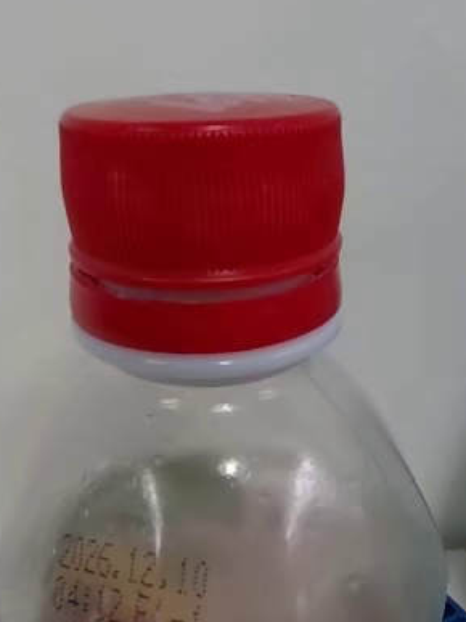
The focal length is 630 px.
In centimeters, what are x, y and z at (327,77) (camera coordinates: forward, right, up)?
(15.5, 2.2, 5.4)

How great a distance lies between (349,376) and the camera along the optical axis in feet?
0.674

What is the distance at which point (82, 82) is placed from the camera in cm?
14.9

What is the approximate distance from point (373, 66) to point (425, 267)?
61 millimetres

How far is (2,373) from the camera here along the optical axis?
0.190 meters

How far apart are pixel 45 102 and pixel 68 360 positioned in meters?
0.075

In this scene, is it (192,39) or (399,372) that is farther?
(399,372)

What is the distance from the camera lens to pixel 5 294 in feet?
0.575

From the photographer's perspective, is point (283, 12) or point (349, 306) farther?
point (349, 306)

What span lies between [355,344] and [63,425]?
9.8 centimetres

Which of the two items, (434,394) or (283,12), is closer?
(283,12)

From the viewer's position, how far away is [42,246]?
0.169 m

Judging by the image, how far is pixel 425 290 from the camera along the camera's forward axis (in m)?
0.194

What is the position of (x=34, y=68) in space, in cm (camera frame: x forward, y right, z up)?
(14.6, -4.4, 5.3)

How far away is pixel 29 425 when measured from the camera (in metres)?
0.202

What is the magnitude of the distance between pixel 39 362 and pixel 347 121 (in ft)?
0.361

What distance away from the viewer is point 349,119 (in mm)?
162

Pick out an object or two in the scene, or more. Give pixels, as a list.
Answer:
- PET bottle [219,569]
